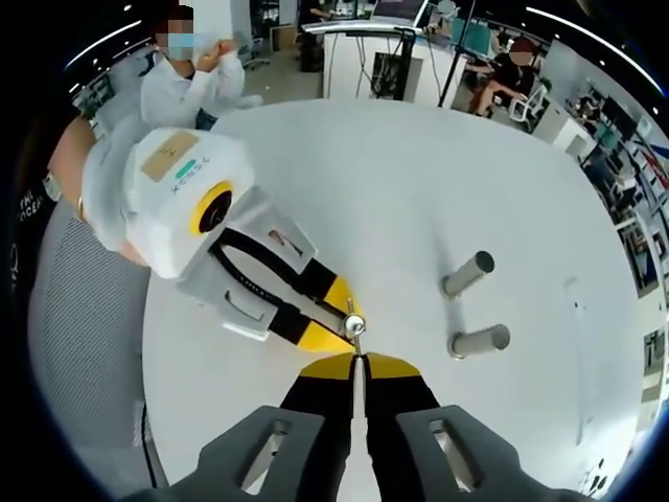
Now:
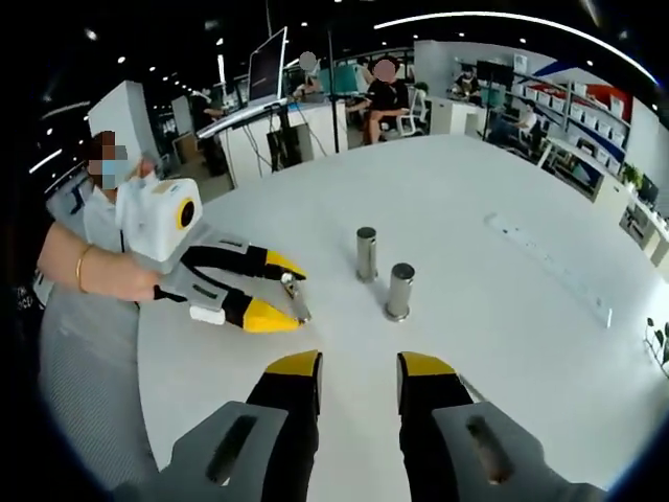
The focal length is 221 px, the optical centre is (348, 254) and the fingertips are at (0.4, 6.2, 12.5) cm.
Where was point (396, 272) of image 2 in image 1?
[495, 338]
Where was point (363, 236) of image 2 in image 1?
[480, 265]
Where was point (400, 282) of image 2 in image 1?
[490, 348]
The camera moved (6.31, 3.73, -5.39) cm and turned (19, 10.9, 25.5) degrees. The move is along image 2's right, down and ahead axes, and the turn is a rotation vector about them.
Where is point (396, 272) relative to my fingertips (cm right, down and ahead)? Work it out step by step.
In image 1: (495, 338)
Lens distortion: too large to triangulate
Depth ≈ 17.9 cm
Right of the camera = (x - centre x) · depth / focal length = (396 - 348) · 17.9 / 221 = 3.9 cm
Down from the camera = (y - centre y) · depth / focal length = (272 - 254) · 17.9 / 221 = 1.5 cm
From the fingertips = (right, down, depth) - fingertips = (3.9, 1.5, 17.9) - (0.4, 6.2, 12.5) = (3.5, -4.7, 5.4) cm
Between the fingers? no
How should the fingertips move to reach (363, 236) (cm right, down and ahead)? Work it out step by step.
In image 1: (480, 265)
Lens distortion: too large to triangulate
Depth ≈ 21.3 cm
Right of the camera = (x - centre x) · depth / focal length = (363 - 348) · 21.3 / 221 = 1.4 cm
Down from the camera = (y - centre y) · depth / focal length = (236 - 254) · 21.3 / 221 = -1.7 cm
From the fingertips = (right, down, depth) - fingertips = (1.4, -1.7, 21.3) - (0.4, 6.2, 12.5) = (1.0, -7.9, 8.8) cm
Between the fingers? no
